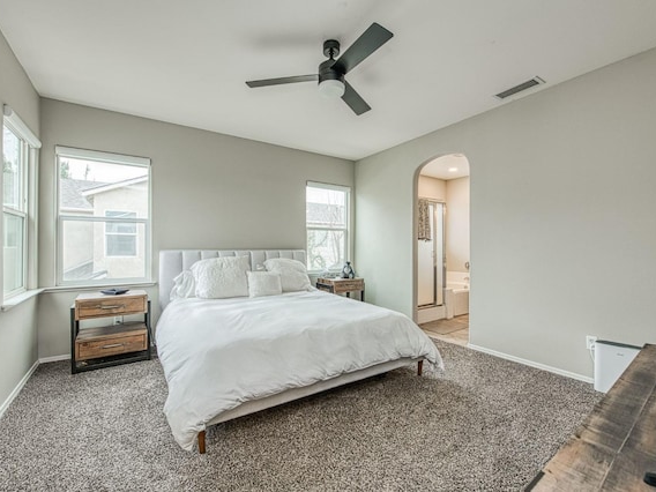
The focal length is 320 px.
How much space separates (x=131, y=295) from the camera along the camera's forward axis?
127 inches

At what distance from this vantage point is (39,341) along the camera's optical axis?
10.6 feet

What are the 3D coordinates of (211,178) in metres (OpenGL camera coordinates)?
(-1.54, 0.90, -4.19)

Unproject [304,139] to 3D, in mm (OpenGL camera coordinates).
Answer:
(-337, 1523, -4486)

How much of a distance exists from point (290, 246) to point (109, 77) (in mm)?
2897

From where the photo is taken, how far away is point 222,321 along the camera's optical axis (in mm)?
2486

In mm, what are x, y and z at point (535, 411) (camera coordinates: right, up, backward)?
(1526, -1219, -2326)

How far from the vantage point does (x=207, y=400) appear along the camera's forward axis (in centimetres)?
180

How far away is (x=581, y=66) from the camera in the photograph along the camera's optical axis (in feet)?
8.83

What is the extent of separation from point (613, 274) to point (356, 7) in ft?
9.60

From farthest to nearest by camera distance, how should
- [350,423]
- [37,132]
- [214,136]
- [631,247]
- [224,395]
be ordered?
1. [214,136]
2. [37,132]
3. [631,247]
4. [350,423]
5. [224,395]

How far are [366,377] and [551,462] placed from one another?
6.12 feet

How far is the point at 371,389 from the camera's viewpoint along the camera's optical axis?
2.66 meters

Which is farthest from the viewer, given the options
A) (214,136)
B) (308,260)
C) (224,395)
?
(308,260)

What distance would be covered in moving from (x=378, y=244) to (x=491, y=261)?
6.06 feet

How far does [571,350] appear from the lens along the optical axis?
115 inches

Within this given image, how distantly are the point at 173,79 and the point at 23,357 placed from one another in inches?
111

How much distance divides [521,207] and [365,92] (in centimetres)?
199

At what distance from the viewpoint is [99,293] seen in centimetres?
330

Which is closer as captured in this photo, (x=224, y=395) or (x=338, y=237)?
(x=224, y=395)

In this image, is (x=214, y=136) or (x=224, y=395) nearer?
(x=224, y=395)

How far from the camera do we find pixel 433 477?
5.46 ft

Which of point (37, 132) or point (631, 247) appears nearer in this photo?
point (631, 247)
